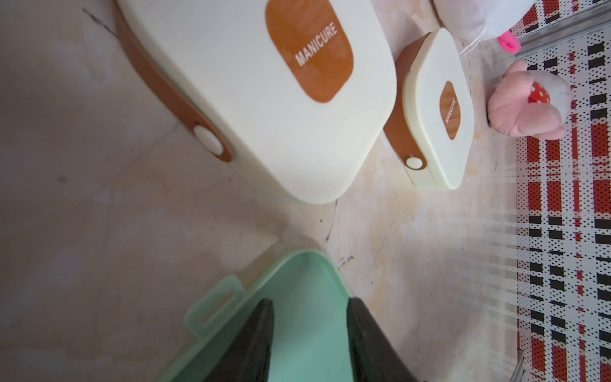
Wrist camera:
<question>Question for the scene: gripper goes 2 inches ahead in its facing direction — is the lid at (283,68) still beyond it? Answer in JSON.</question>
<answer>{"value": false}</answer>
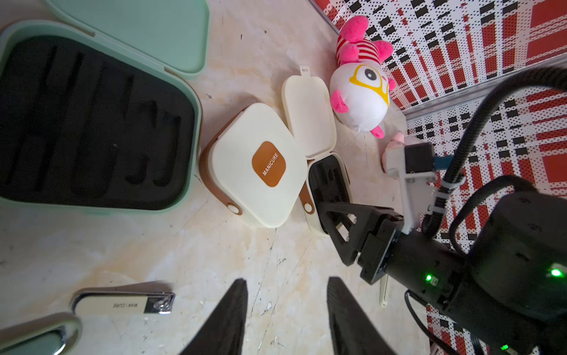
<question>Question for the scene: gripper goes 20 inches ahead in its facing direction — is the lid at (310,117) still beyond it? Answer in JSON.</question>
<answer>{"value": false}</answer>
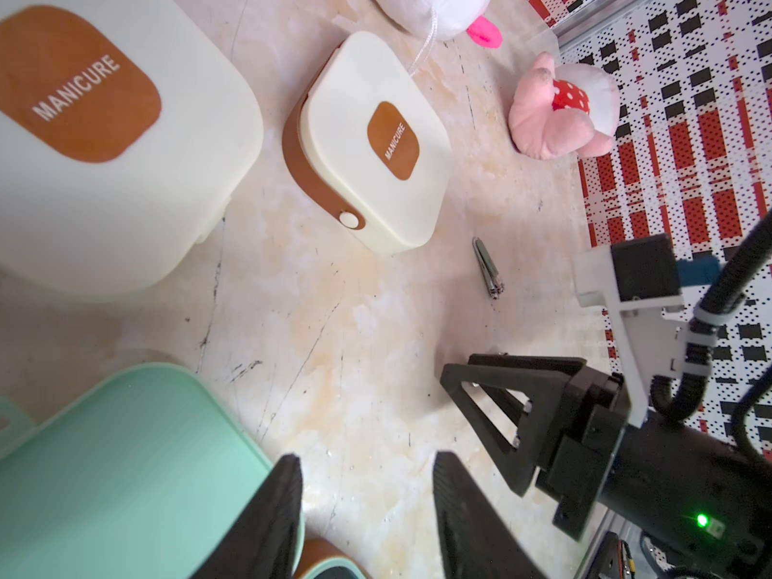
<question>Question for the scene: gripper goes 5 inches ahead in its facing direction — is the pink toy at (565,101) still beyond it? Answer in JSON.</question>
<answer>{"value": true}</answer>
